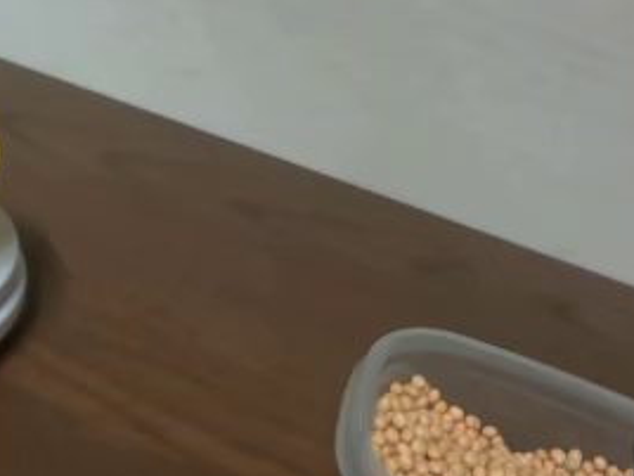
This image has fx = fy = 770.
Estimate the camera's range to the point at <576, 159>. 0.574 m
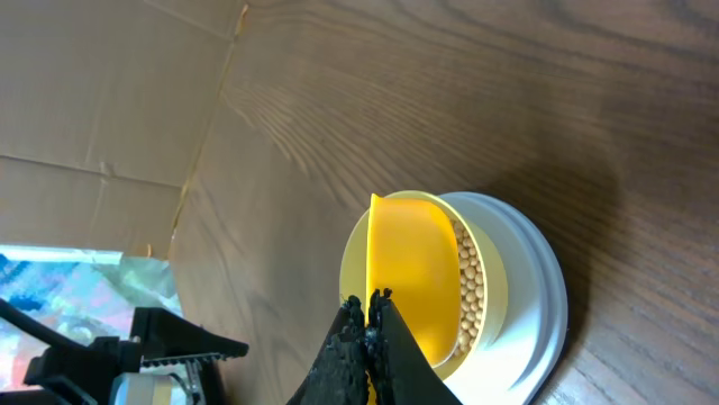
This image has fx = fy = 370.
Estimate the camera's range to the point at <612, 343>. 0.207 m
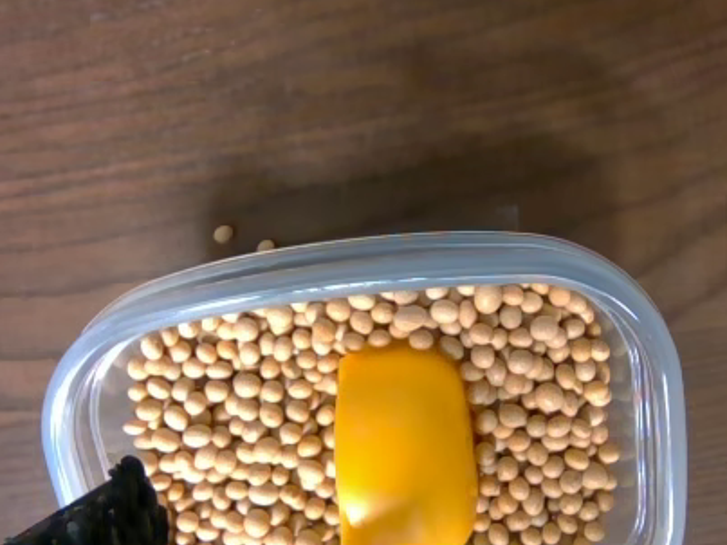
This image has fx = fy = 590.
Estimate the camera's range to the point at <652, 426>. 0.142 m
